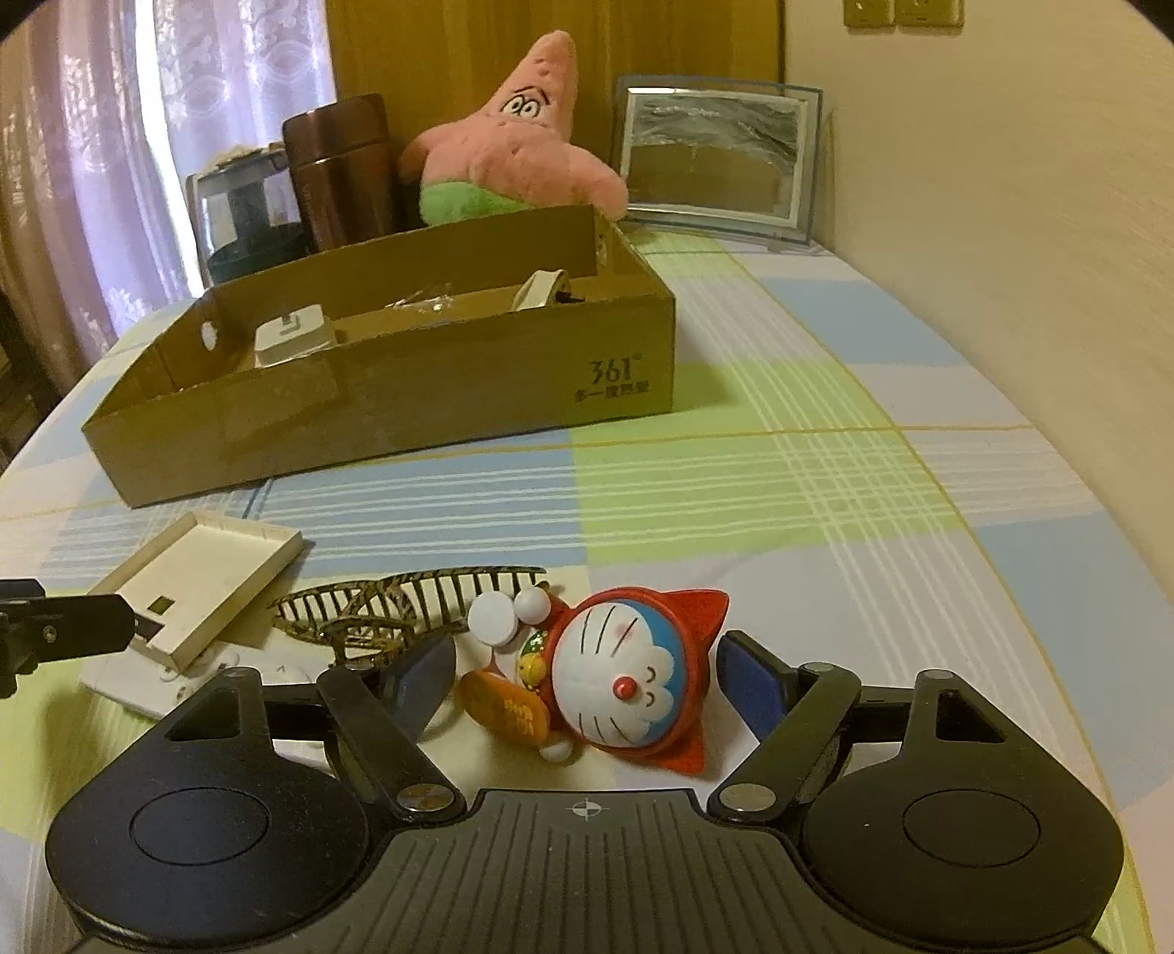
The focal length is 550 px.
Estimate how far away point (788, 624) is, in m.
0.182
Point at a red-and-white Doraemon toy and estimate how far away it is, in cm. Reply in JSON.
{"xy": [613, 674], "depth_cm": 12.7}
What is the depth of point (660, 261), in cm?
44.9
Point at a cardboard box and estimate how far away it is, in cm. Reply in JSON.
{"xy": [193, 419], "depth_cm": 22.5}
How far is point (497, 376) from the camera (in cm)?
24.6
